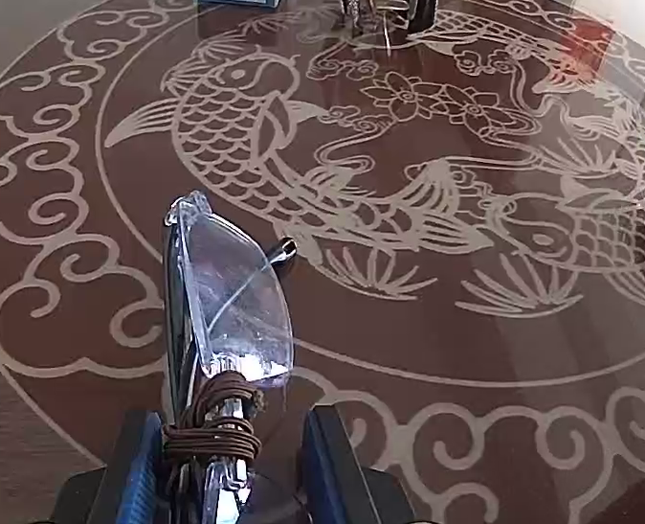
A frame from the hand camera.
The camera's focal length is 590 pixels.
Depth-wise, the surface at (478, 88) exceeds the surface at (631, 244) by 2.0 inches.
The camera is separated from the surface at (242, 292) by 4.7 inches.
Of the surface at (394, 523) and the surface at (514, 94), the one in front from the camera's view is the surface at (394, 523).
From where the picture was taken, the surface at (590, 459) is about 5.2 inches away.
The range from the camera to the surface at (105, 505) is 3.0 inches.
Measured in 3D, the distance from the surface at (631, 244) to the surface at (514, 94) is 3.4 inches.
